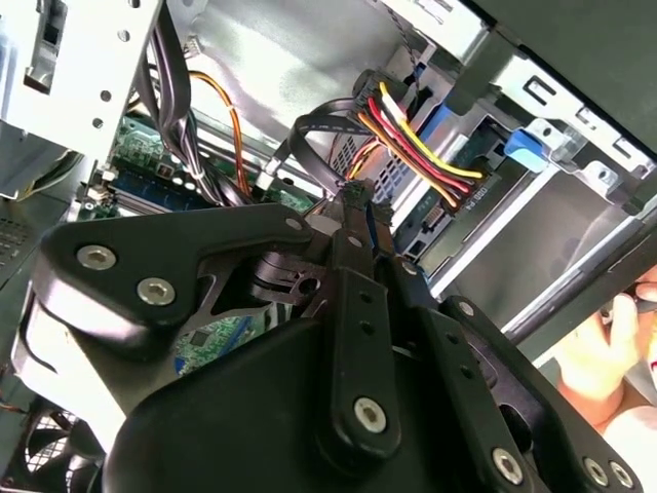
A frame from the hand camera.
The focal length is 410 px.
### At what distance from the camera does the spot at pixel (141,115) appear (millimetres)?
275 mm.

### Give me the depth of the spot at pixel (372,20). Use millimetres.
266 mm.

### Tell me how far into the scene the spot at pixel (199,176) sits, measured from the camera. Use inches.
9.0 in.

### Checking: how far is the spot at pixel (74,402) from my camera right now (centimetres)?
7.1 cm.

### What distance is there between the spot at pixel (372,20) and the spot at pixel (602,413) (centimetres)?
59.0 cm.

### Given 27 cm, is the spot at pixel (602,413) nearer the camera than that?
No.

